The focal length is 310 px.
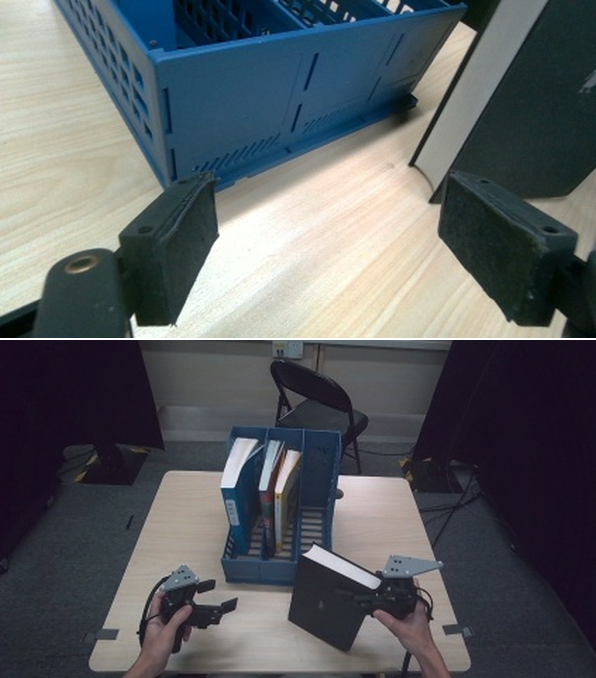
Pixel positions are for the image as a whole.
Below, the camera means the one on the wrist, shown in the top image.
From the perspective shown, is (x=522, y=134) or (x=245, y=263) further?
(x=522, y=134)

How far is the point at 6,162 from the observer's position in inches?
6.65

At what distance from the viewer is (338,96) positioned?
0.700 ft

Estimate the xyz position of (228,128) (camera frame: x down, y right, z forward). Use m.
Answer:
(-0.022, -0.037, 0.163)

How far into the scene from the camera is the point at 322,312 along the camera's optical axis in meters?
0.16

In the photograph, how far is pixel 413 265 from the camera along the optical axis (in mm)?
195

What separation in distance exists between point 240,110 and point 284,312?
0.351 feet

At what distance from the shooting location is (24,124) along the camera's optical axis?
0.610 feet

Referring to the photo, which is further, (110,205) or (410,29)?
(410,29)

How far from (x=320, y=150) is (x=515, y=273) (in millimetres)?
182

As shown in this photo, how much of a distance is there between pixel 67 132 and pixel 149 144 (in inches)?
2.51

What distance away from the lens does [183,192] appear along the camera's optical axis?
86 mm

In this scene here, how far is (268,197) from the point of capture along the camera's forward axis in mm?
199

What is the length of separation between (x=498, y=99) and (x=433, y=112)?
13.4cm

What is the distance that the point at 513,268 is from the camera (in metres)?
0.06

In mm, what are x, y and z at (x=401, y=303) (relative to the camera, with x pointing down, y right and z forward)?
(78, 60, 177)

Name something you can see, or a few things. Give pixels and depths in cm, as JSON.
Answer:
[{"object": "black book", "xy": [535, 105], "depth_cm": 19.1}]
